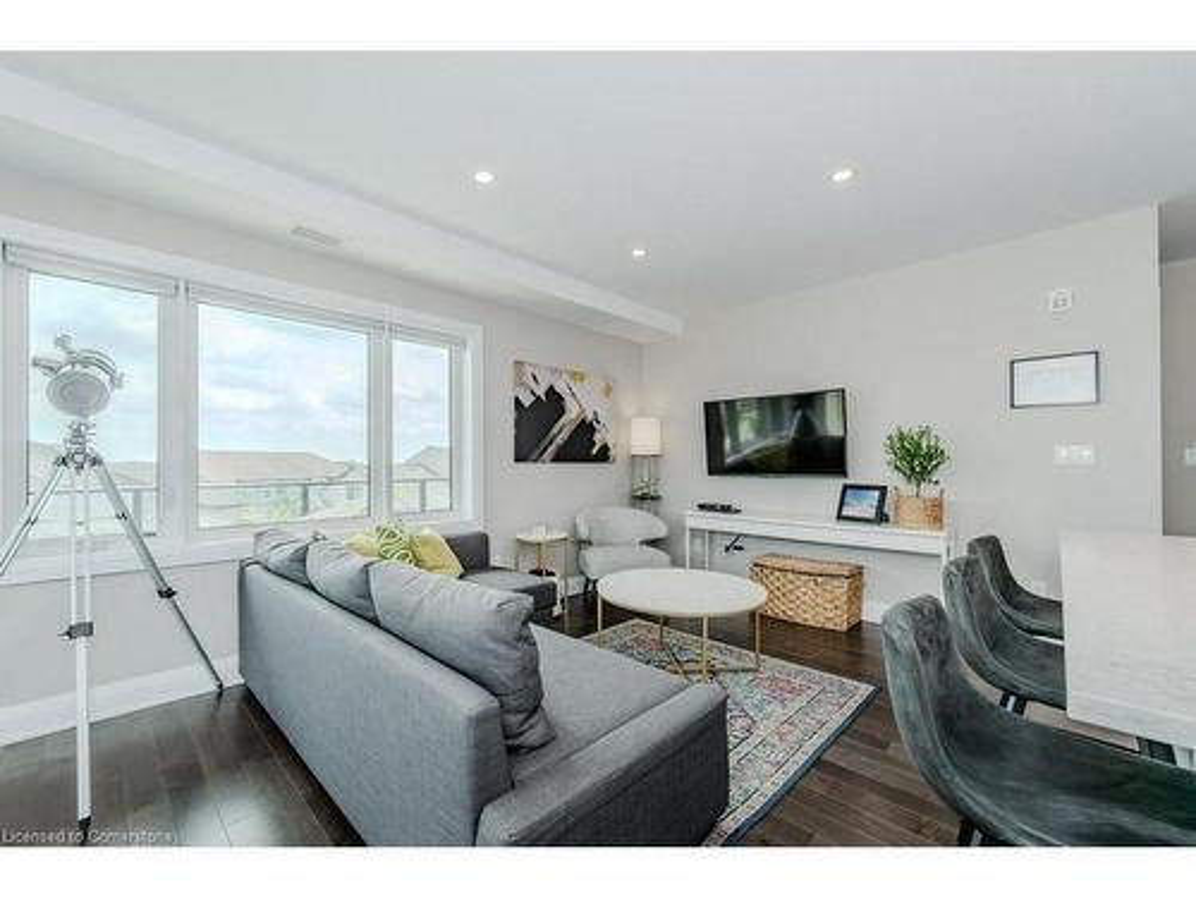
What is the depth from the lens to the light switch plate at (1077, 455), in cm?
302.0
